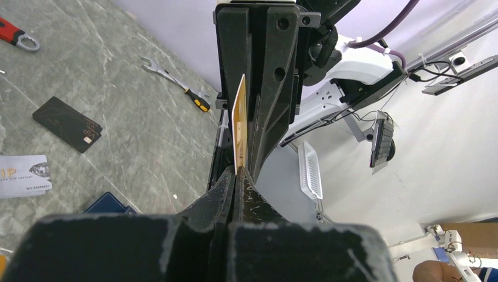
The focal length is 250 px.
[request] Relative to the black card located at (54, 116), is steering to the left a move toward or away from it?
[reply] Toward.
[request] To get the white card located at (24, 171) out of the picture by the longest sideways route, do I slide it right or left?
[reply] Right.
[request] Moving the white card located at (24, 171) away from the photo's centre by pushing: which side is the pusher on, right or left?
[reply] Right.
[request] If grasping right here misses the black card located at (54, 116), was the gripper too far to the right or left in the camera view?
[reply] Right.
